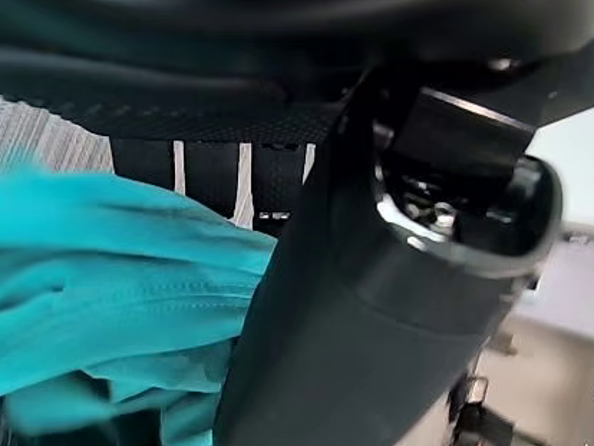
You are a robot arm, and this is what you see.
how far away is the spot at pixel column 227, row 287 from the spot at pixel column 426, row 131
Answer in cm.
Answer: 6.7 centimetres
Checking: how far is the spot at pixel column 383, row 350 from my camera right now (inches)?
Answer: 2.9 inches
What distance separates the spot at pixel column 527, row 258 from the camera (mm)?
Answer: 64 millimetres
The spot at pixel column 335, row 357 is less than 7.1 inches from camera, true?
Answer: Yes
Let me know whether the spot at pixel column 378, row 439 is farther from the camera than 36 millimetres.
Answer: Yes
